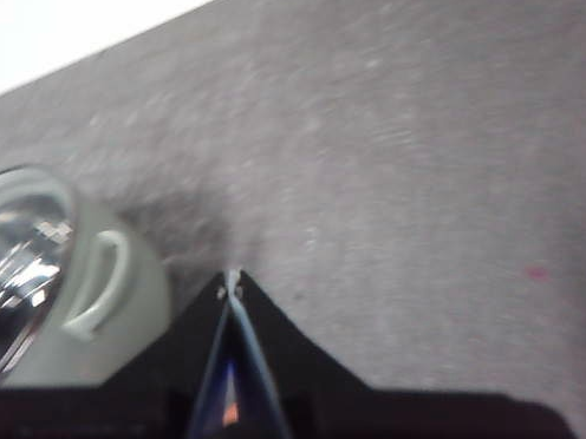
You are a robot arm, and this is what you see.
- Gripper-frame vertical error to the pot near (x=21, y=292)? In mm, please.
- down by 199 millimetres
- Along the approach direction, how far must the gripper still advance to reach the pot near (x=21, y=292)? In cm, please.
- 30.5 centimetres
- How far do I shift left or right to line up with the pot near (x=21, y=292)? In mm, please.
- left by 191 millimetres
